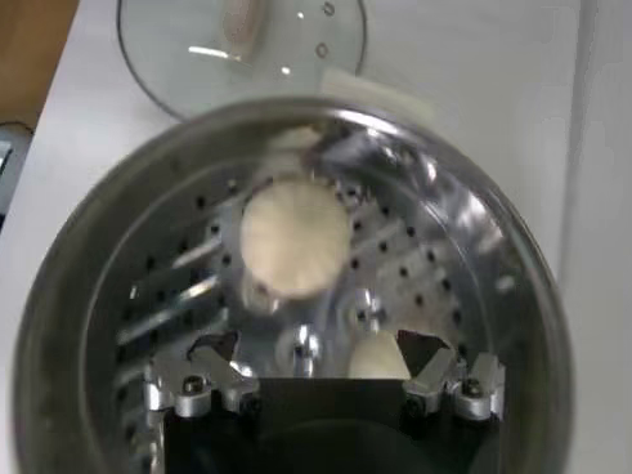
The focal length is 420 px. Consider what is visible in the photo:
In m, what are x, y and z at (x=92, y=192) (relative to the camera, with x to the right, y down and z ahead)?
(-0.120, -0.024, 0.220)

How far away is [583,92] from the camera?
0.533 meters

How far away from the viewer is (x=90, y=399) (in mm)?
262

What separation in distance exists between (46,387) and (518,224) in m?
0.280

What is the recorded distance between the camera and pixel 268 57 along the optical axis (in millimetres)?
481

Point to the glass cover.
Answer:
(179, 58)

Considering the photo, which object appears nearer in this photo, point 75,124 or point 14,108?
point 75,124

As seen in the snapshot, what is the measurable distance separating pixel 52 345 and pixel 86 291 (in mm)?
41

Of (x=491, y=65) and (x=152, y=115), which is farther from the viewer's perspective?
(x=491, y=65)

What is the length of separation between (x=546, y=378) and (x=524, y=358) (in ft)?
0.058

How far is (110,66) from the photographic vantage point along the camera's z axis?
45.9cm

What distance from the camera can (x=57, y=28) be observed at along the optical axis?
1.197m

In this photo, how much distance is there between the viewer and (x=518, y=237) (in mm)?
251

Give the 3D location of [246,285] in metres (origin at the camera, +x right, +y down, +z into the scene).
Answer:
(-0.050, 0.034, 0.297)

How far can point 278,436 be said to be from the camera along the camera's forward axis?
13.4cm

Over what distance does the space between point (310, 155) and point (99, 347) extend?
0.631 feet

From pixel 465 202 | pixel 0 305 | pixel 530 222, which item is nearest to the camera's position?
pixel 465 202

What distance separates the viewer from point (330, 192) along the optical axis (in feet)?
0.944
